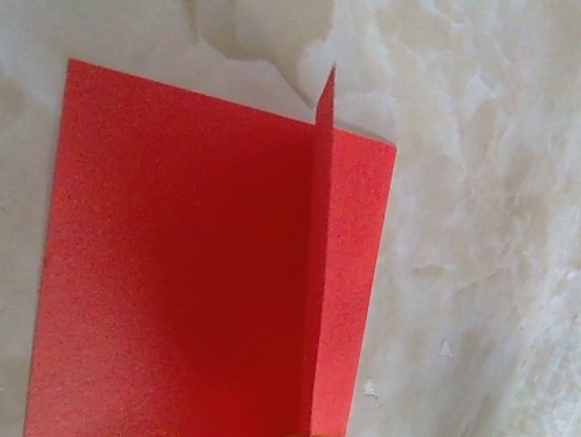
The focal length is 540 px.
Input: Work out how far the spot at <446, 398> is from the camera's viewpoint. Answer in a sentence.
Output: From the lens, the spot at <446, 398> is about 23.6 cm away.
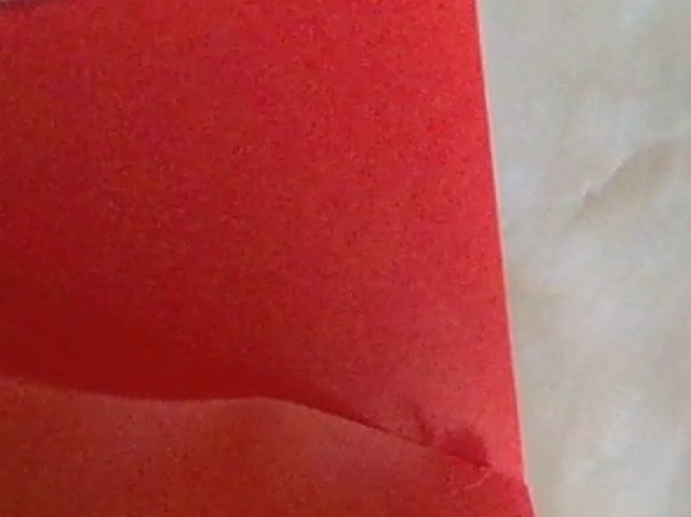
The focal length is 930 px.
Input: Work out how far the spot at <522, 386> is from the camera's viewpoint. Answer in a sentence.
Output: From the lens, the spot at <522, 386> is about 10.0 cm away.
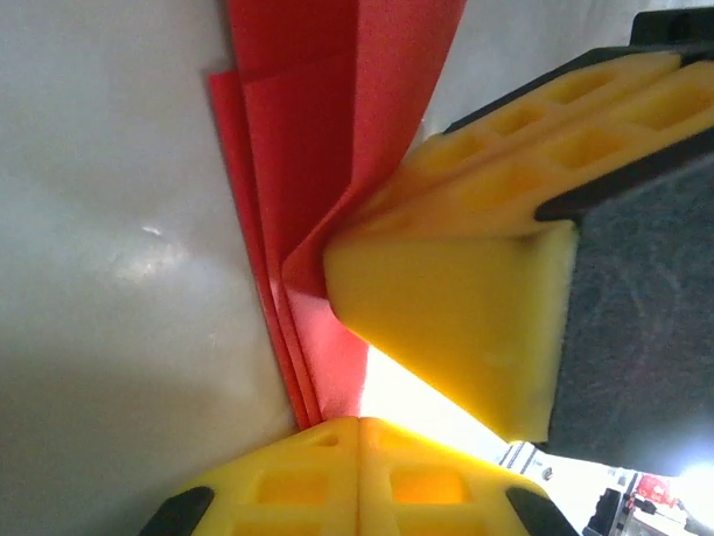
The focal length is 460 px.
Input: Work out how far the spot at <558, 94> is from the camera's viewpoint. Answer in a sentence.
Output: From the lens, the spot at <558, 94> is about 8.1 cm away.
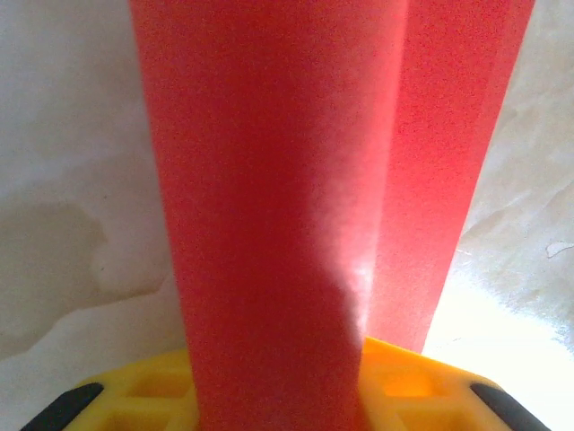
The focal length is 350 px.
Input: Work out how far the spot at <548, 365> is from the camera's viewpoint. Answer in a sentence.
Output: From the lens, the spot at <548, 365> is about 17.8 cm away.
